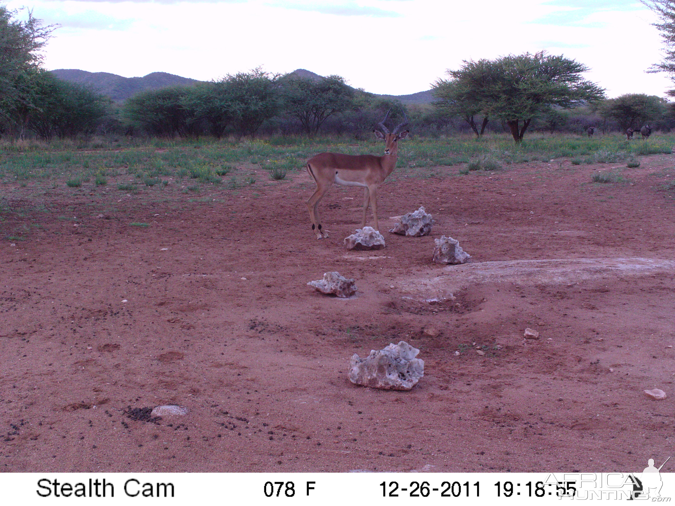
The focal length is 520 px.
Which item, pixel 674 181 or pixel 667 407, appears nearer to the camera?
pixel 667 407

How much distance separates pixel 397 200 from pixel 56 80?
3040cm

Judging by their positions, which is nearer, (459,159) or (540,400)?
(540,400)

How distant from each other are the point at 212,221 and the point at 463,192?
6.36 meters

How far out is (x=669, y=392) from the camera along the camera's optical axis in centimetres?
368

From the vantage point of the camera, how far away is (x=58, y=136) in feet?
109

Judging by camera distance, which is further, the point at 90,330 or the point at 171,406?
the point at 90,330

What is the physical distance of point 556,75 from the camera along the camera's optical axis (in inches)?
1110

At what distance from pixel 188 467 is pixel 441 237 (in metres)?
5.52

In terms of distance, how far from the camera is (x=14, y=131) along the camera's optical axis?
102ft

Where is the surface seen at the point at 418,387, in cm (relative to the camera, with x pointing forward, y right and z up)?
(394, 61, -101)

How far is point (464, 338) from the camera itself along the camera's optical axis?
494 cm

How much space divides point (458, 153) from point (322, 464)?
19.2m

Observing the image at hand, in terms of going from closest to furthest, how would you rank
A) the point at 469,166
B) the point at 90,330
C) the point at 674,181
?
the point at 90,330 < the point at 674,181 < the point at 469,166

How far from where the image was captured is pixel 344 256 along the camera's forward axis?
7.72 m

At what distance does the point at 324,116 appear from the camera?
42.4 metres

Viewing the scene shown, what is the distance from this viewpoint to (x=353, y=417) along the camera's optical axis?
11.3 feet

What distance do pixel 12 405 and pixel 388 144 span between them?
7455 mm

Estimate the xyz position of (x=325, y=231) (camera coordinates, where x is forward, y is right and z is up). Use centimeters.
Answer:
(908, -21, 38)

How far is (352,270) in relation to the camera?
698cm

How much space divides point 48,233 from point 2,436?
20.9ft

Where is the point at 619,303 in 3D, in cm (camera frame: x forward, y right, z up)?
(556, 301, -54)

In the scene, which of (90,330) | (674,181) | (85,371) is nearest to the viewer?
(85,371)
